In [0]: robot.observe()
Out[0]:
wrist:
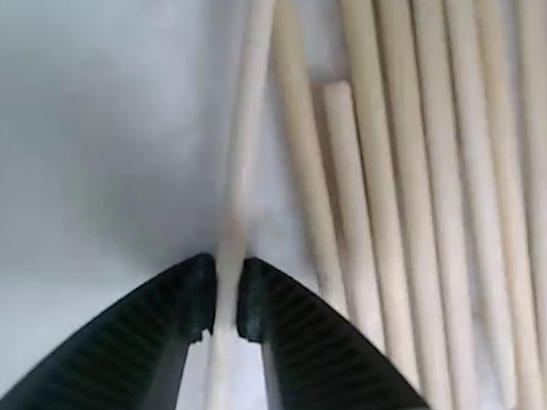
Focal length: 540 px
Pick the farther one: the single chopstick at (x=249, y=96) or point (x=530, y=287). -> Point (x=530, y=287).
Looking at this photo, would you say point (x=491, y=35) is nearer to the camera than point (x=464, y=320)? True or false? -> True.
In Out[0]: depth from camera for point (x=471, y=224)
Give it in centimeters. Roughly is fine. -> 14 cm.
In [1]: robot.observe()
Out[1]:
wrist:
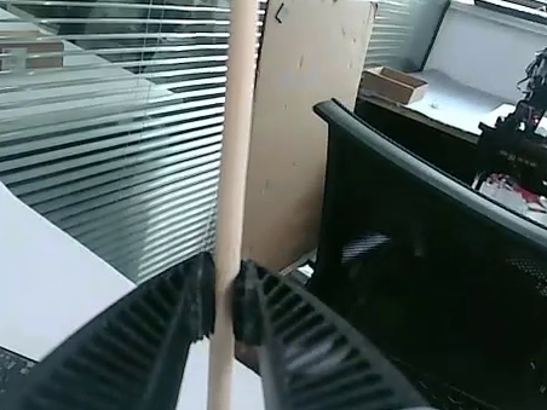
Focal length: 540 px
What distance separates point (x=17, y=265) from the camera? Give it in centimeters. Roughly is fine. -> 54 cm.
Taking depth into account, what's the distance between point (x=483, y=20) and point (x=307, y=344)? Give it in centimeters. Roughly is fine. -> 242 cm.
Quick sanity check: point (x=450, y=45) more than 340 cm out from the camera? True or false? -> False.
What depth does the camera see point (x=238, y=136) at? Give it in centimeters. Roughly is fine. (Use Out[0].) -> 12 cm.
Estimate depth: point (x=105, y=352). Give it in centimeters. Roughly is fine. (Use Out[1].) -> 10 cm.
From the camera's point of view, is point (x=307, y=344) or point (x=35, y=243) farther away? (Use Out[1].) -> Point (x=35, y=243).
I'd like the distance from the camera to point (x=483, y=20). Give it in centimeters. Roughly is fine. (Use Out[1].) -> 224 cm.
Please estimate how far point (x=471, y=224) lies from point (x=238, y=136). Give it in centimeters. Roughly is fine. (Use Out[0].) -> 6 cm.
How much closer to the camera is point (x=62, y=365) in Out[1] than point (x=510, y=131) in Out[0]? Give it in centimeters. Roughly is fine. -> 4 cm.
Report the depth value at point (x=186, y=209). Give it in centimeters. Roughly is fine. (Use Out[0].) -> 13 cm.
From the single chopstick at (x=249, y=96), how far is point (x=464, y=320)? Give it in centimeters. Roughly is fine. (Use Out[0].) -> 8 cm.
